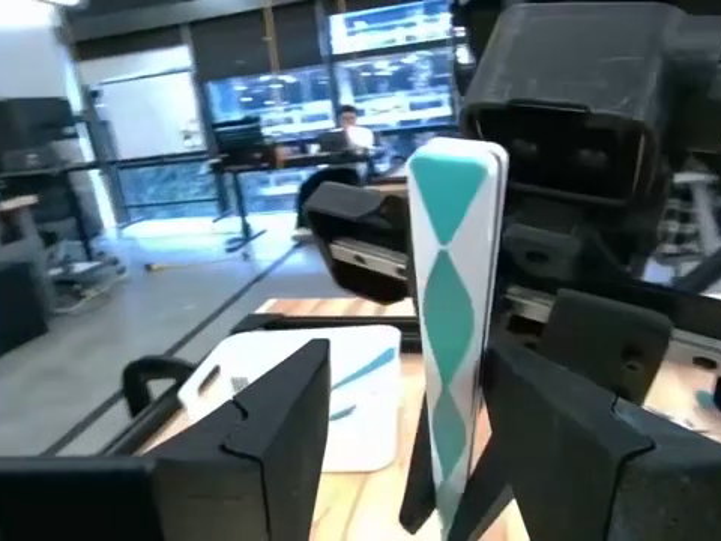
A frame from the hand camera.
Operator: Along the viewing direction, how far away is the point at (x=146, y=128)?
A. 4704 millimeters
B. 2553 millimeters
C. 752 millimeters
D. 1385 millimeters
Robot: A
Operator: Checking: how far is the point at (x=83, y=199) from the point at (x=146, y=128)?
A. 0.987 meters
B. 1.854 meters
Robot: A
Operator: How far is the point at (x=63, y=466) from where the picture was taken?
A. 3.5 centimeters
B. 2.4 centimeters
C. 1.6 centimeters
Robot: A
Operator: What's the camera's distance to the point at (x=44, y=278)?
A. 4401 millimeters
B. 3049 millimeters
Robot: B
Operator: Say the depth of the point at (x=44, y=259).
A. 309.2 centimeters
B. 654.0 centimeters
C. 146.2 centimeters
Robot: A
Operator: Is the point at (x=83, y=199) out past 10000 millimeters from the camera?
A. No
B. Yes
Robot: A
